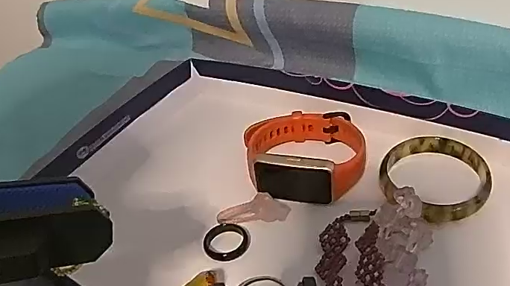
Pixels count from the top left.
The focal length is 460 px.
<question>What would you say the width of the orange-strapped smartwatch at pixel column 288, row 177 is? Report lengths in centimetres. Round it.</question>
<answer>6</answer>
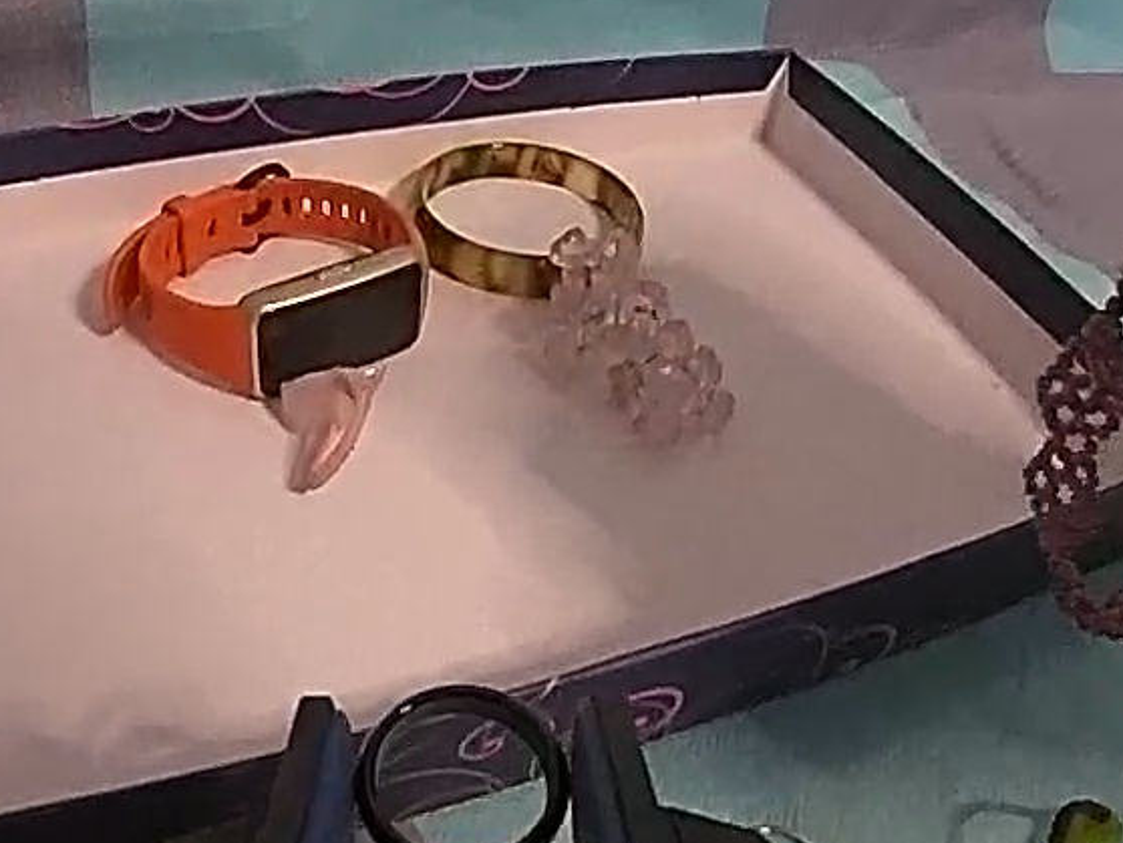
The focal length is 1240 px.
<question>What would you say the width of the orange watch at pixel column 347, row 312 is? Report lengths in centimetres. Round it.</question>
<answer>7</answer>
